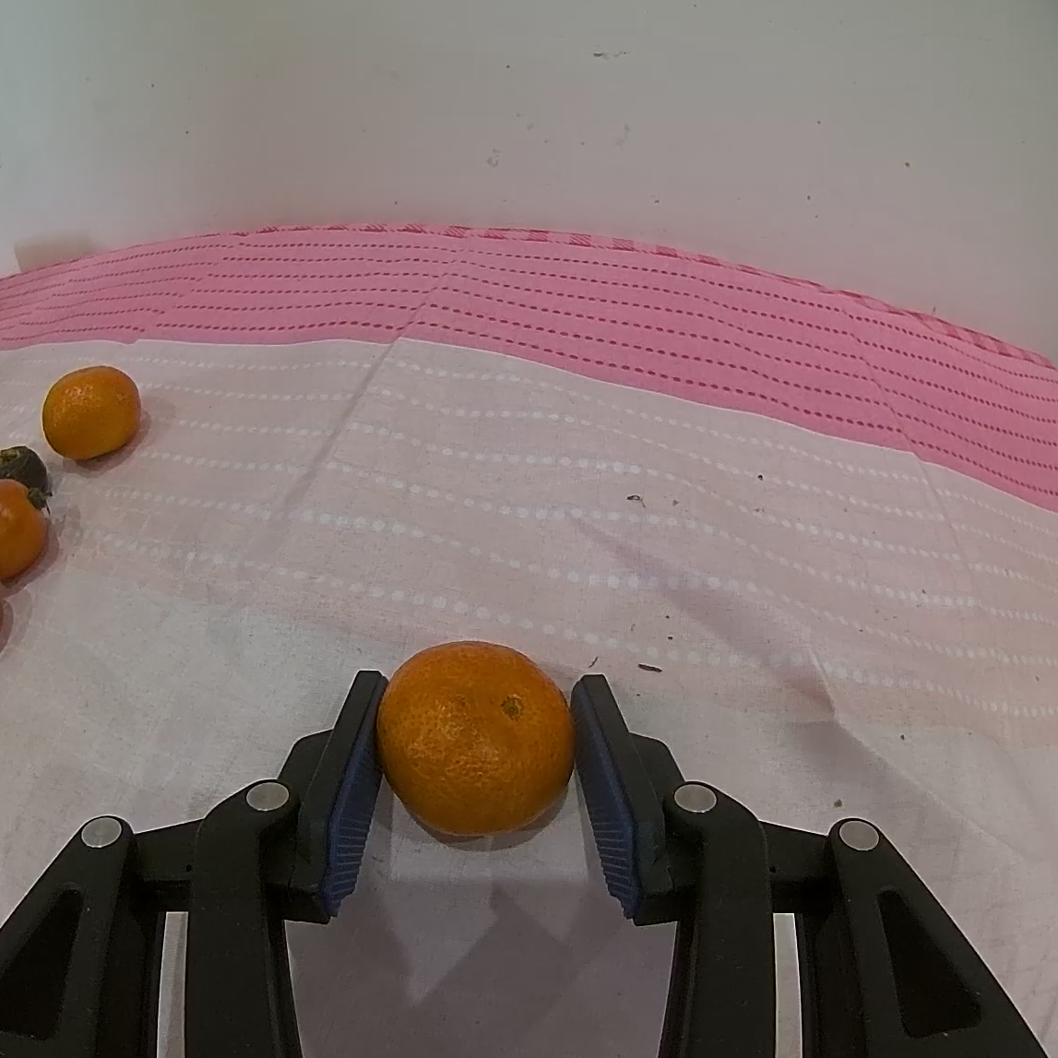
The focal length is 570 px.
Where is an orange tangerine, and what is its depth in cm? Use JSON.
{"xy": [476, 737], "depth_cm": 9.5}
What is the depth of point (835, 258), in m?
0.28
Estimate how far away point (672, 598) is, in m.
0.15
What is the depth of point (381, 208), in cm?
32.1
